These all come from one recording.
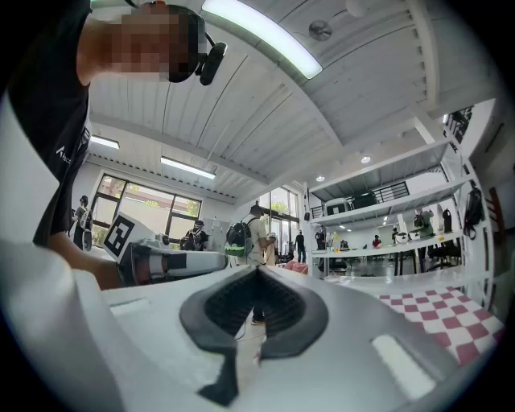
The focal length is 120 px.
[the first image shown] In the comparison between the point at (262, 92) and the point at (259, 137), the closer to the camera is the point at (262, 92).
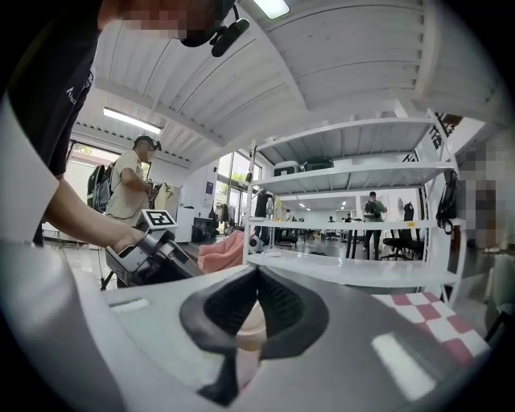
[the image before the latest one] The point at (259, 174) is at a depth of 11 feet.
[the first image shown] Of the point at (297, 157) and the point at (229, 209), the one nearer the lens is the point at (297, 157).
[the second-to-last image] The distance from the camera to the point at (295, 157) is 8 feet.
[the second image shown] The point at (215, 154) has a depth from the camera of 10 feet.
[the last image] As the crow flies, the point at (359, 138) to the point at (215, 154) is 10 feet.
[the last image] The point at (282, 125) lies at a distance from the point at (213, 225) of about 14 feet.
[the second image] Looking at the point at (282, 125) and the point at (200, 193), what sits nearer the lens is the point at (282, 125).
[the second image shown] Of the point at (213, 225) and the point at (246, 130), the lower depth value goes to the point at (246, 130).
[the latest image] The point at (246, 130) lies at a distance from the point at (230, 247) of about 8 feet.
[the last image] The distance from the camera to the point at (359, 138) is 3 feet.
